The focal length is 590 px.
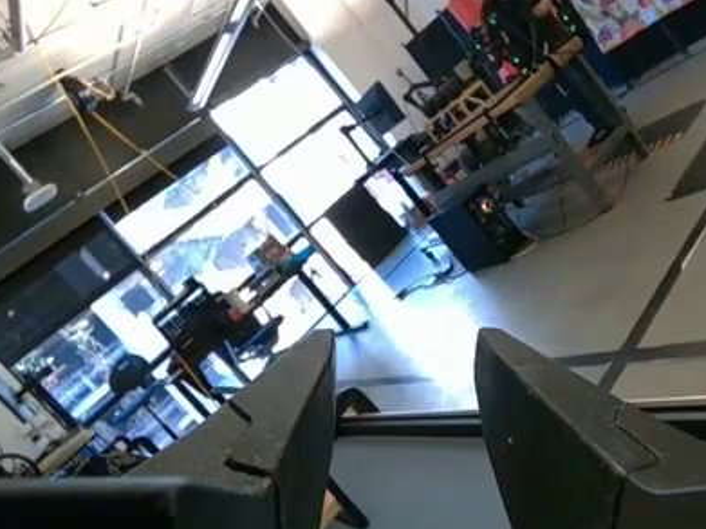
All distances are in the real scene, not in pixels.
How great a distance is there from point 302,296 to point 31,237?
1939 mm

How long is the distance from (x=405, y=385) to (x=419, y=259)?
179.5cm

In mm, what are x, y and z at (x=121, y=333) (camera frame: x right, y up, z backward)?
(-1642, -489, -4200)

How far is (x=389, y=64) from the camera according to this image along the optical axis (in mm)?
4593

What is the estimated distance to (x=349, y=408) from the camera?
0.902m

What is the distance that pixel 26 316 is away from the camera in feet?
13.331

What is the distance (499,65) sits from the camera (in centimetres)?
340.4

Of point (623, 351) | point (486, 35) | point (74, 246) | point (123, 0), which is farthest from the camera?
point (74, 246)

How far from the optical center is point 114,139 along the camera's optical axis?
444.1 centimetres

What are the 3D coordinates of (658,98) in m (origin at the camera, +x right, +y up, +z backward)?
(2.150, 1.169, -4.041)

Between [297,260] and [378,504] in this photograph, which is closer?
[378,504]

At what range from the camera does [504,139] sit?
11.659ft

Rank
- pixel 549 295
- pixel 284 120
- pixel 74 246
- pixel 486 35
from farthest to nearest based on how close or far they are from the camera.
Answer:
pixel 284 120, pixel 74 246, pixel 486 35, pixel 549 295

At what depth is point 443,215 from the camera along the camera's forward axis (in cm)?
365.5

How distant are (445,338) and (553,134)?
1.256m

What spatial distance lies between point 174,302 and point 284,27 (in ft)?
8.121

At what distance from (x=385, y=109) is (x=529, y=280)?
1.995 metres

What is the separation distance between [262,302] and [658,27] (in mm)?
3234

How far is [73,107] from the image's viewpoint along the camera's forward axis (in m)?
4.226

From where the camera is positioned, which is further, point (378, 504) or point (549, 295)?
point (549, 295)

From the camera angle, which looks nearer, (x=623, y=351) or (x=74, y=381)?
(x=623, y=351)

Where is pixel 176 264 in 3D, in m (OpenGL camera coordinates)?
(-1.316, -0.001, -4.400)

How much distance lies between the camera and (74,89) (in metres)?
4.141
